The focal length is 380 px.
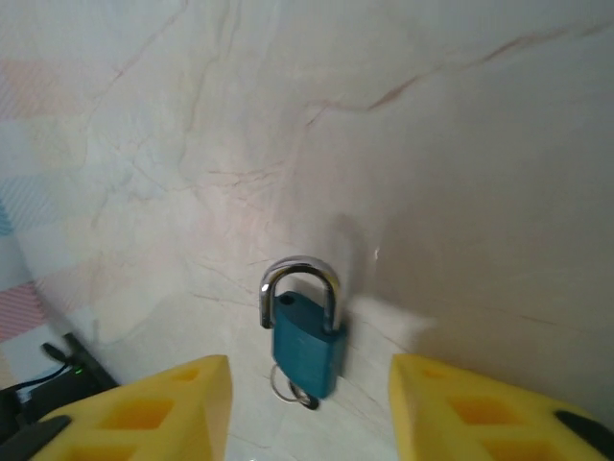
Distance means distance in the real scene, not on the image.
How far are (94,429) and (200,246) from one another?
0.099 m

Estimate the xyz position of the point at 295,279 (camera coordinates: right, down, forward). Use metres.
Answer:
(-0.002, 0.015, 0.118)

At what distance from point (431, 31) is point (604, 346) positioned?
62 millimetres

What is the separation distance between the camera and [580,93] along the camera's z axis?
5.5cm

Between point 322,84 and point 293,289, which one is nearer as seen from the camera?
point 322,84

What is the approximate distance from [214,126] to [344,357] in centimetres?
8.3

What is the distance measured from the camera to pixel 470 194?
71 mm

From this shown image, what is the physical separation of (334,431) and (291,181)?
0.090 metres

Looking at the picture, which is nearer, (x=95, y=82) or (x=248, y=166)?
(x=248, y=166)

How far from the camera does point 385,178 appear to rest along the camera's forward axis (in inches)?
3.28

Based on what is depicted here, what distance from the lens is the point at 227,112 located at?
0.114 metres

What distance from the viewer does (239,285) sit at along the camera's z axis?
0.472ft

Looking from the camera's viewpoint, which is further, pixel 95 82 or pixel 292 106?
pixel 95 82

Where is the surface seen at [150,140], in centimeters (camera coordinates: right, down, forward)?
(-6.3, -3.8, 15.5)

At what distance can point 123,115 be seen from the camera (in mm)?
165

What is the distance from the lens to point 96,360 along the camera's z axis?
43.0cm

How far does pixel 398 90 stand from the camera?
74 mm
